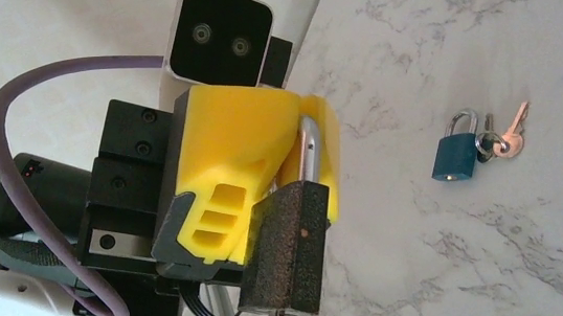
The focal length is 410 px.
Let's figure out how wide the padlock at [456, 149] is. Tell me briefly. Approximately 22 mm.
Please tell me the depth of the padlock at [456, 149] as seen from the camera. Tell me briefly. 231 mm.
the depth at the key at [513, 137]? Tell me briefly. 210 mm, roughly.
